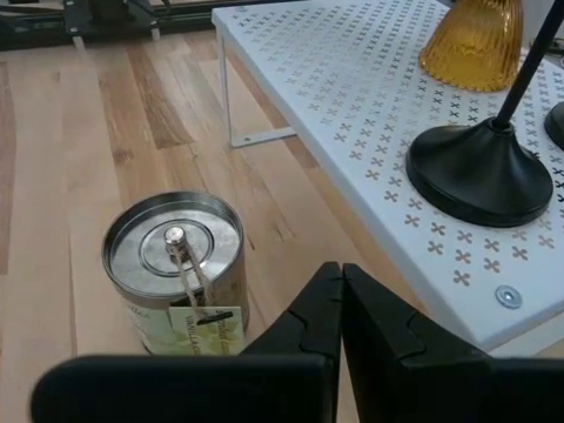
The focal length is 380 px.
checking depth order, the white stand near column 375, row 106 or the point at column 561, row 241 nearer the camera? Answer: The point at column 561, row 241.
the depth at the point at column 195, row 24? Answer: Roughly 62.4 centimetres.
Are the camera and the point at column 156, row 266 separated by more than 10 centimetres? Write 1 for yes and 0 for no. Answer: 1
